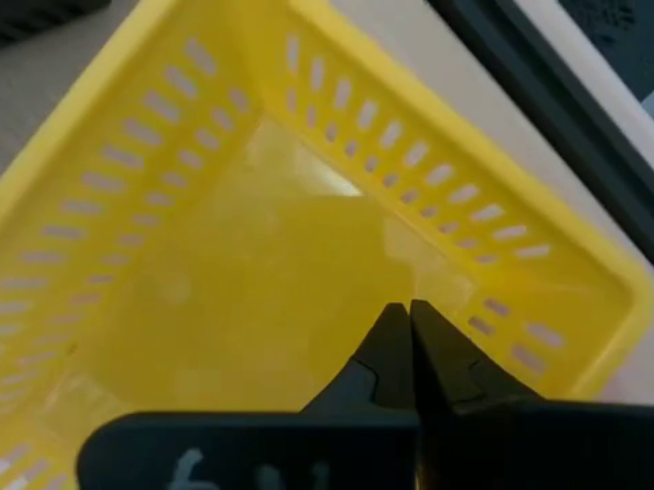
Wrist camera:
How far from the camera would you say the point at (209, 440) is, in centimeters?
3.5 cm
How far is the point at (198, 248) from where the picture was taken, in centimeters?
14.6 cm
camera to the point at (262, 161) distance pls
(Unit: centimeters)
14.3 cm
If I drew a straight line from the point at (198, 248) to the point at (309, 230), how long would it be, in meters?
0.037 m
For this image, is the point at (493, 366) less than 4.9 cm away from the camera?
no
